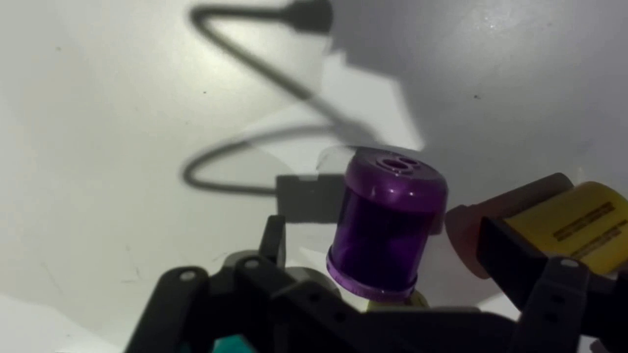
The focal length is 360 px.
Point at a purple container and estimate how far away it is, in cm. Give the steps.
Location: (379, 235)
Edge pixels: (339, 216), (428, 236)
Size in pixels = sqrt((428 - 339)^2 + (236 - 216)^2) = 91 px
Real size: about 4.2 cm
Depth = focal length * real size / size in pixels = 360 * 4.2 / 91 = 16.6 cm
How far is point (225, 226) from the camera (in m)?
0.20
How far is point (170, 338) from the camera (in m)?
0.08
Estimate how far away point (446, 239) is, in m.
0.21
